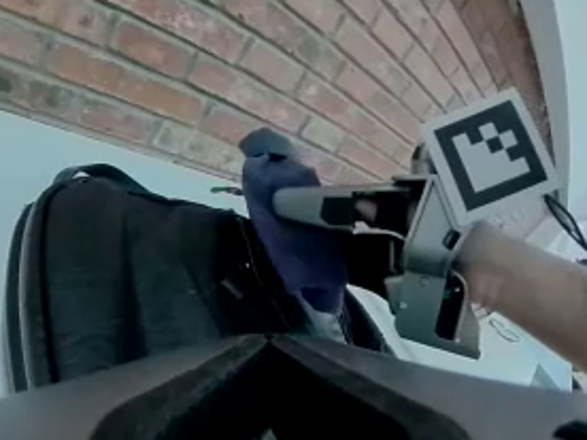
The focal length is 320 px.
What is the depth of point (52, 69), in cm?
36.8
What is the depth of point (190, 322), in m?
0.151
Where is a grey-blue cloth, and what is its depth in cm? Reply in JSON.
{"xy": [303, 254], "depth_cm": 24.5}
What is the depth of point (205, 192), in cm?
53.2
